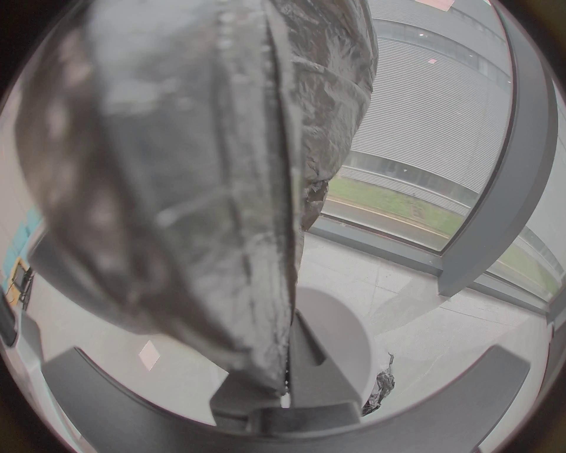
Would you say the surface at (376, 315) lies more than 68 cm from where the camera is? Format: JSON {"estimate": false}
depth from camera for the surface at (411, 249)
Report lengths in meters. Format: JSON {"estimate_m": 0.452}
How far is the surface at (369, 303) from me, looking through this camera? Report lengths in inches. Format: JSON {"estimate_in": 15.5}
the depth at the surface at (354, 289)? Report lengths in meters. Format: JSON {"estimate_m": 0.433}
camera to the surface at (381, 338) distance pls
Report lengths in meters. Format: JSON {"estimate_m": 0.316}
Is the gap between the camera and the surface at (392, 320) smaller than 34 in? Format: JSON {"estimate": true}
